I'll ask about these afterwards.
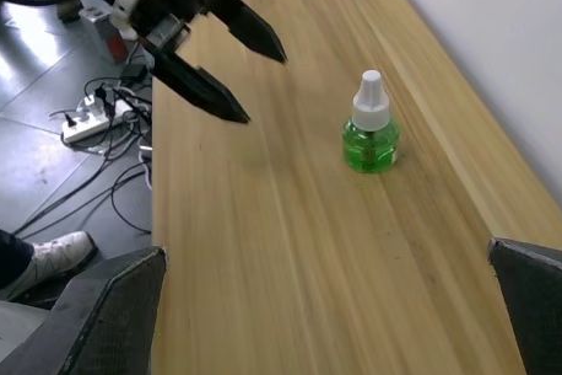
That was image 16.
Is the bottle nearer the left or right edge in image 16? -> right
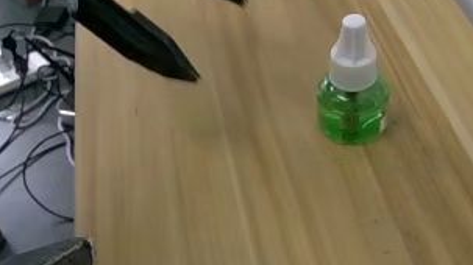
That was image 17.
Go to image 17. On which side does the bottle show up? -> right
